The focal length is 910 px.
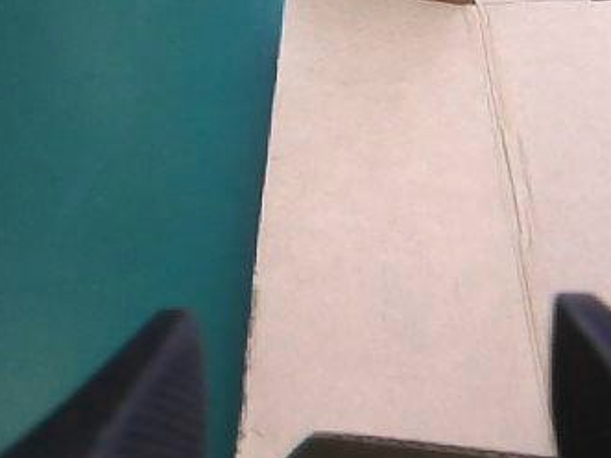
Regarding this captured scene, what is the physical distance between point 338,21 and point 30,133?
0.521ft

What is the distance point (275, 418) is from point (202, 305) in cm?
5.6

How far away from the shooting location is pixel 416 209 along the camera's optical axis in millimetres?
366

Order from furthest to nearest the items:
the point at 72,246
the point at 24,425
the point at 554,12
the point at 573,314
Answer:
the point at 554,12
the point at 72,246
the point at 24,425
the point at 573,314

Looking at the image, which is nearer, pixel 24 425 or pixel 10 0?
pixel 24 425

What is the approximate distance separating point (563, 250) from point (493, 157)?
0.06m

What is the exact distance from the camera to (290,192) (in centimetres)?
37.7

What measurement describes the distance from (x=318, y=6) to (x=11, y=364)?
0.783ft

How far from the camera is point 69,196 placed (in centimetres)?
38.9

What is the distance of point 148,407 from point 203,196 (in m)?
0.29

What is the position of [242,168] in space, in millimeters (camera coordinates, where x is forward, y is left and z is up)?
(391, 27, 26)

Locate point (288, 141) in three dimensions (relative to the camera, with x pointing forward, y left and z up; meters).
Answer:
(0.398, 0.007, 0.038)

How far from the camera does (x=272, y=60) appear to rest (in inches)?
17.47

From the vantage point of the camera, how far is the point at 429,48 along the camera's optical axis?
438mm

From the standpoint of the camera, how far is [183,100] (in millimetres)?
427

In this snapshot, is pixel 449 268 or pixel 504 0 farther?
pixel 504 0

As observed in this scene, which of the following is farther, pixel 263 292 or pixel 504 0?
pixel 504 0

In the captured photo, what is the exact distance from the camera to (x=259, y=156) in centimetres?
39.6

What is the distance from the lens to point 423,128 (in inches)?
15.66

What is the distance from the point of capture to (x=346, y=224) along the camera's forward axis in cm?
36.3

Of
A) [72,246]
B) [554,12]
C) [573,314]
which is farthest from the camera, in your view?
[554,12]

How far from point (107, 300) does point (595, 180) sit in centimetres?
19.7

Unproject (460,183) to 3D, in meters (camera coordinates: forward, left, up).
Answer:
(0.373, -0.064, 0.018)
